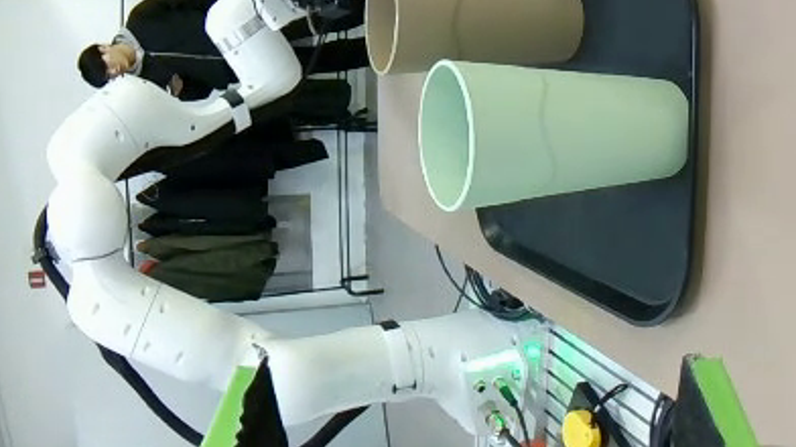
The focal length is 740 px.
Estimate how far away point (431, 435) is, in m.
3.672
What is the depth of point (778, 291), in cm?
39.0
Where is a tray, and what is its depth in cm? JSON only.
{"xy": [614, 246], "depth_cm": 54.9}
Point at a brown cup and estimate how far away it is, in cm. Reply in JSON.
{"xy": [429, 13], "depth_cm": 50.7}
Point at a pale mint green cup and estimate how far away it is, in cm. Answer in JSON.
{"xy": [506, 131], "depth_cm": 39.2}
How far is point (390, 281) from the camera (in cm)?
415.6
